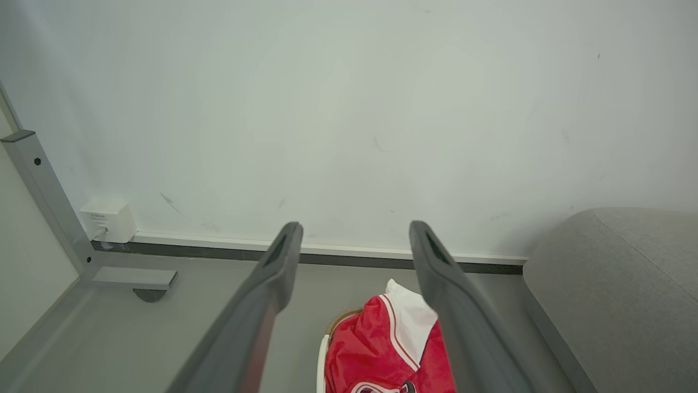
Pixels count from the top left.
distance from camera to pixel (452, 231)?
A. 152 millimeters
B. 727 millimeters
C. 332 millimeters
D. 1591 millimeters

B

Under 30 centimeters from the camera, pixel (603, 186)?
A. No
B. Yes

A

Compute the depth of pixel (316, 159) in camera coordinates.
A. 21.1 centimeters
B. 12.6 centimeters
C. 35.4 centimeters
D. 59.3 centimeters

D

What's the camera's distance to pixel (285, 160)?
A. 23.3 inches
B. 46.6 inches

A

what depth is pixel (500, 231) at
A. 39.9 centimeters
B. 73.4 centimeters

B

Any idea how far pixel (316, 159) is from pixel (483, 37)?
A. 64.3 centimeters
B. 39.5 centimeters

B

